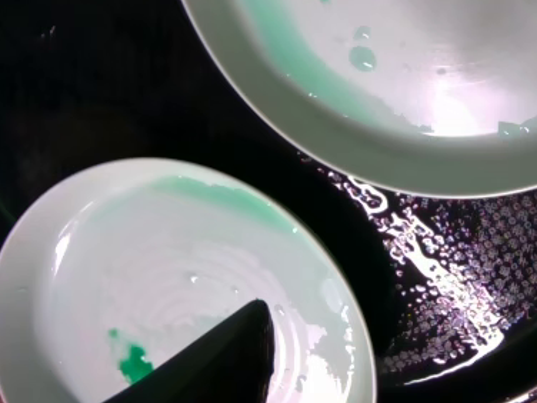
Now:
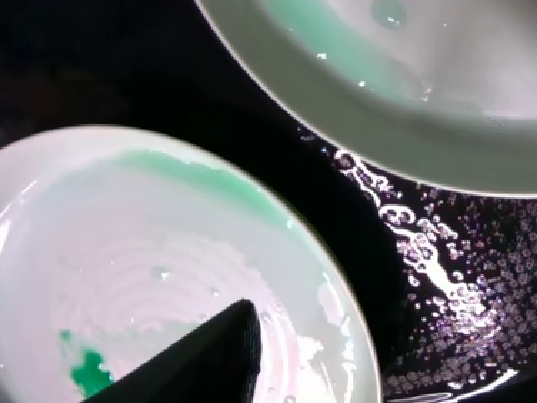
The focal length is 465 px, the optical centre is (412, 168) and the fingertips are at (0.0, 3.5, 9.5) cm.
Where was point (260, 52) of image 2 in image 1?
[264, 95]
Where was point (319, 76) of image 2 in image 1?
[312, 111]
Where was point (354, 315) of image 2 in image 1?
[351, 304]
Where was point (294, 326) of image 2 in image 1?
[302, 316]
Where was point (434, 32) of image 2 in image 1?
[399, 73]
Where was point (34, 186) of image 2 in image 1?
[87, 209]
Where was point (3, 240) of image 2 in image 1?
[61, 256]
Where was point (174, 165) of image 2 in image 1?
[200, 187]
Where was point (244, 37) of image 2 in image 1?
[251, 84]
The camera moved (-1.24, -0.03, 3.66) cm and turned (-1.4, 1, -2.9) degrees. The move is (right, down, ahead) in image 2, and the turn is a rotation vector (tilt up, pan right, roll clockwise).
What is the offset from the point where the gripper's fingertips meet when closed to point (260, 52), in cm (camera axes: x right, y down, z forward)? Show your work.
In image 1: (264, 95)
Lens distortion: small
Without the rotation = (264, 95) rotated by (1.4, -1, 2.9) degrees = (259, 75)
Disparity in y = 75 − 52 = 23 px
Pixels from centre = 75 − 168 = -93 px
Depth = (focal length × move down − pixels from centre × move ahead) ÷ disparity = (465 × (-0.03) − (-93) × 3.66) ÷ 23 = (-13.95 − (-340.38)) ÷ 23 = 326.43 ÷ 23 = 14.2 cm
Right of the camera = (x − centre x) × depth ÷ focal length = (260 − 412) × 14.2 ÷ 465 = -4.6 cm
Down from the camera = (y − centre y) × depth ÷ focal length = (52 − 168) × 14.2 ÷ 465 = -3.5 cm
Offset = (right, down, depth) − fingertips = (-4.6, -3.5, 14.2) − (0.0, 3.5, 9.5) = (-4.6, -7.0, 4.7) cm
Between the fingers? no
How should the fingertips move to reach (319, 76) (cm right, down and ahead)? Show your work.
In image 1: (312, 111)
Lens distortion: small
Without the rotation = (312, 111) rotated by (1.4, -1, 2.9) degrees = (306, 94)
Disparity in y = 94 − 76 = 18 px
Pixels from centre = 94 − 168 = -74 px
Depth = (focal length × move down − pixels from centre × move ahead) ÷ disparity = (465 × (-0.03) − (-74) × 3.66) ÷ 18 = (-13.95 − (-270.84)) ÷ 18 = 256.89 ÷ 18 = 14.3 cm
Right of the camera = (x − centre x) × depth ÷ focal length = (319 − 412) × 14.3 ÷ 465 = -2.9 cm
Down from the camera = (y − centre y) × depth ÷ focal length = (76 − 168) × 14.3 ÷ 465 = -2.8 cm
Offset = (right, down, depth) − fingertips = (-2.9, -2.8, 14.3) − (0.0, 3.5, 9.5) = (-2.9, -6.3, 4.8) cm
Between the fingers? no
